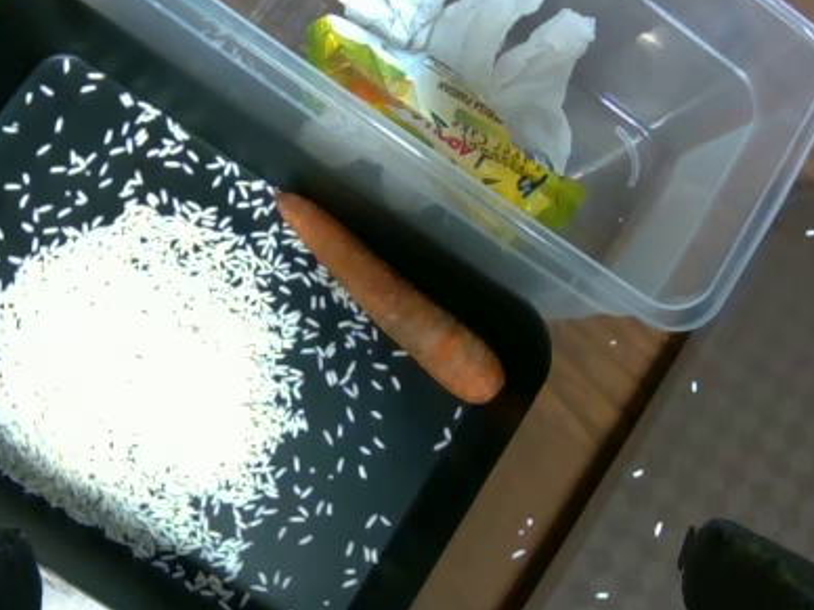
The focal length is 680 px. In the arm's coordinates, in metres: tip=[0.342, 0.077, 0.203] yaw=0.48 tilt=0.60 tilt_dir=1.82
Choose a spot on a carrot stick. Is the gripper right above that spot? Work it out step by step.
Carrot stick: at (431, 336)
Spot straight below the gripper: (277, 455)
Gap right in the picture ≈ 0.063 m
Gap up in the picture ≈ 0.053 m
Picture right, in the arm's axes = (cos(yaw), sin(yaw)) = (cos(0.48), sin(0.48)) = (0.887, 0.462)
Picture up, in the arm's axes = (-sin(yaw), cos(yaw)) = (-0.462, 0.887)
Move = gap right * picture right + gap up * picture up = 0.063 * (0.887, 0.462) + 0.053 * (-0.462, 0.887) = (0.031, 0.076) m
New position = tip + move = (0.342, 0.077) + (0.031, 0.076) = (0.373, 0.153) m
Length of the move = sqrt(0.031^2 + 0.076^2) = 0.082 m
Lined up (within 0.02 m)? 0.082 >= 0.02, so no
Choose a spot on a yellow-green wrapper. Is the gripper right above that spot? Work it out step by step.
Yellow-green wrapper: at (399, 80)
Spot straight below the gripper: (277, 455)
Gap right in the picture ≈ 0.041 m
Gap up in the picture ≈ 0.150 m
Picture right, in the arm's axes = (cos(yaw), sin(yaw)) = (cos(0.48), sin(0.48)) = (0.887, 0.462)
Picture up, in the arm's axes = (-sin(yaw), cos(yaw)) = (-0.462, 0.887)
Move = gap right * picture right + gap up * picture up = 0.041 * (0.887, 0.462) + 0.150 * (-0.462, 0.887) = (-0.033, 0.152) m
New position = tip + move = (0.342, 0.077) + (-0.033, 0.152) = (0.309, 0.229) m
Length of the move = sqrt((-0.033)^2 + 0.152^2) = 0.156 m
Lined up (within 0.02 m)? 0.156 >= 0.02, so no
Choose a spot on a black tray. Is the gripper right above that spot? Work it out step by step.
Black tray: at (30, 26)
Spot straight below the gripper: (277, 455)
Gap right in the picture ≈ -0.110 m
Gap up in the picture ≈ 0.180 m
Picture right, in the arm's axes = (cos(yaw), sin(yaw)) = (cos(0.48), sin(0.48)) = (0.887, 0.462)
Picture up, in the arm's axes = (-sin(yaw), cos(yaw)) = (-0.462, 0.887)
Move = gap right * picture right + gap up * picture up = -0.110 * (0.887, 0.462) + 0.180 * (-0.462, 0.887) = (-0.181, 0.109) m
New position = tip + move = (0.342, 0.077) + (-0.181, 0.109) = (0.161, 0.186) m
Length of the move = sqrt((-0.181)^2 + 0.109^2) = 0.211 m
Lined up (within 0.02 m)? 0.211 >= 0.02, so no
